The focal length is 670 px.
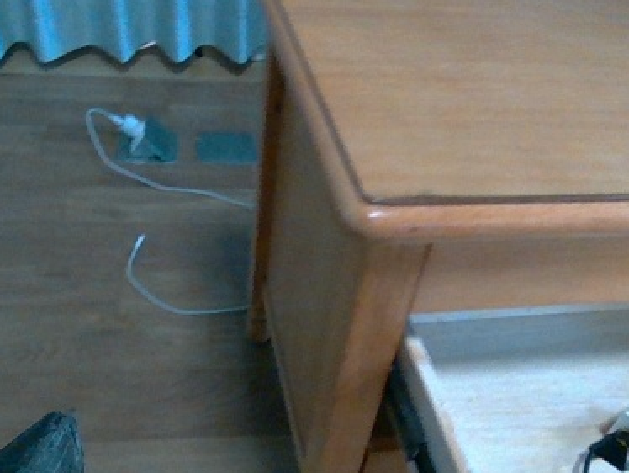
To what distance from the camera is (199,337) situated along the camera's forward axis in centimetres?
96.9

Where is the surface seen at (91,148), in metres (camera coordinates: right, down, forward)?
(-0.446, -0.174, 1.345)

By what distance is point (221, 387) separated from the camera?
0.90 metres

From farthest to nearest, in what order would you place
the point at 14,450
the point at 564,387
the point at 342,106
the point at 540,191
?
the point at 564,387 > the point at 342,106 > the point at 540,191 > the point at 14,450

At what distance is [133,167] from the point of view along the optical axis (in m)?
1.31

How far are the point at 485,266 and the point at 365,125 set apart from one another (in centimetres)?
11.5

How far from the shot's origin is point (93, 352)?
3.020 feet

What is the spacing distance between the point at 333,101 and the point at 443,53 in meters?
0.14

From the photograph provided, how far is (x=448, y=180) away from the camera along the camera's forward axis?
1.270 feet

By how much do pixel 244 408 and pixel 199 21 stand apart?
105.0 centimetres

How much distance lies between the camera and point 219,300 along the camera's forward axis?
103.7 centimetres

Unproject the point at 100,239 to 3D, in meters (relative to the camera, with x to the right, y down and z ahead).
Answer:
(-0.361, 0.006, 1.119)

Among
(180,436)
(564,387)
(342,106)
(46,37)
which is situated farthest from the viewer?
(46,37)

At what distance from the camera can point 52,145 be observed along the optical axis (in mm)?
1339

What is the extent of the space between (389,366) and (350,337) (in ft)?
0.15

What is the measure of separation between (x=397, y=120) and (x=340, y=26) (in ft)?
0.54

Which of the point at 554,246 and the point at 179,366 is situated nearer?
the point at 554,246

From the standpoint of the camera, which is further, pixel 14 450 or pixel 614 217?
pixel 614 217

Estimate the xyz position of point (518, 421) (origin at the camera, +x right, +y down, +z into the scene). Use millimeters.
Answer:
(157, 143, 513)

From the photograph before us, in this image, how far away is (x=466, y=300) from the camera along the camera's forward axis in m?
0.43

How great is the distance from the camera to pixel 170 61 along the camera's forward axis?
166.2 cm

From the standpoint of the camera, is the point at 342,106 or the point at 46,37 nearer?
the point at 342,106

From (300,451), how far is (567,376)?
0.896ft
